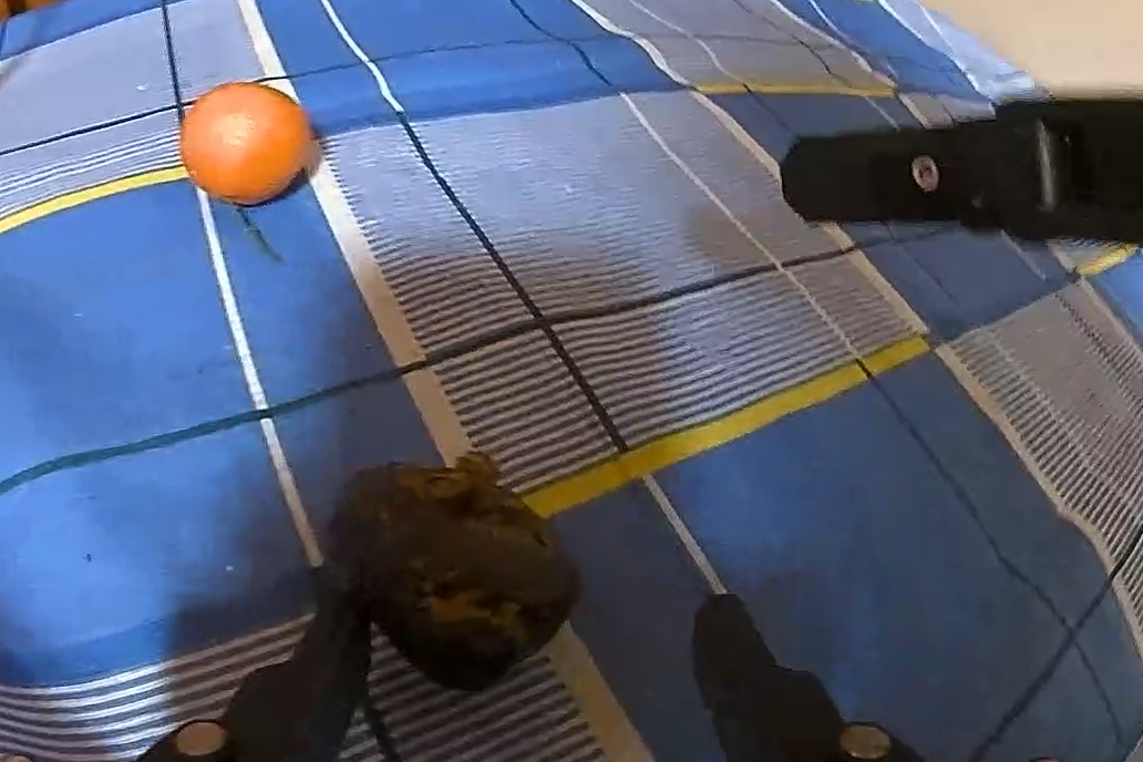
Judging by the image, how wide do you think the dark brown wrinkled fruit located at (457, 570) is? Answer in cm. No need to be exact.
~4 cm
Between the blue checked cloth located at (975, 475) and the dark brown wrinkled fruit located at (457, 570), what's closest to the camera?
the dark brown wrinkled fruit
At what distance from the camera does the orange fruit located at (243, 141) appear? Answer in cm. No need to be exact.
~17 cm
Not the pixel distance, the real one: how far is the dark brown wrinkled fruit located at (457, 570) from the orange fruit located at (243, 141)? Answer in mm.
~142 mm
